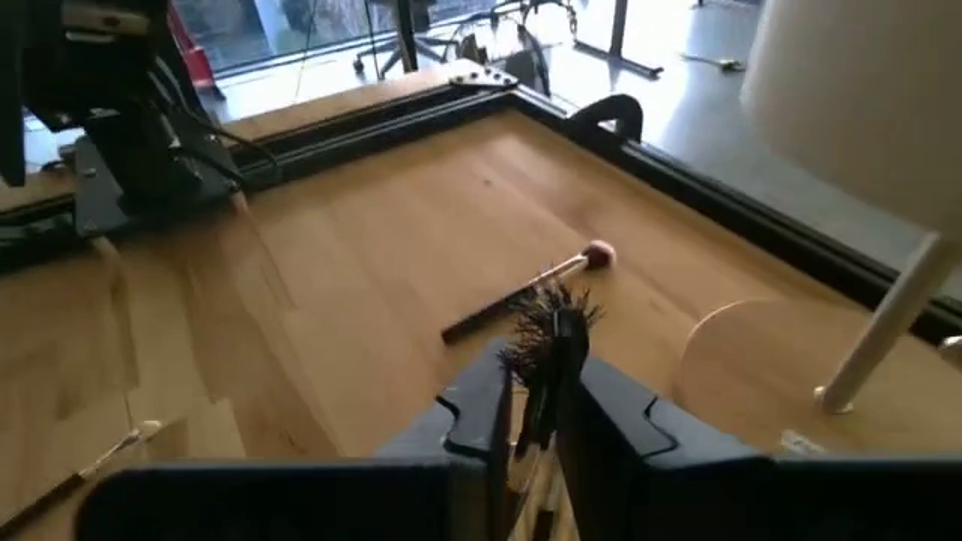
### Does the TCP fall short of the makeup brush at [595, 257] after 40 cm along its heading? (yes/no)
No.

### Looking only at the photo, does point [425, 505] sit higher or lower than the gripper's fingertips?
Point [425, 505] is lower in the photo.

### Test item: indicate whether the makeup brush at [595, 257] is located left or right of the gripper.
Hmm, right.

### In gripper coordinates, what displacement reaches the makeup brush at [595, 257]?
Move 6.5 cm to the right, 6.0 cm down and 23.9 cm forward.

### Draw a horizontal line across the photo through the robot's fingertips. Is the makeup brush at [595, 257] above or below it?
The makeup brush at [595, 257] appears above the robot's fingertips in the photo.

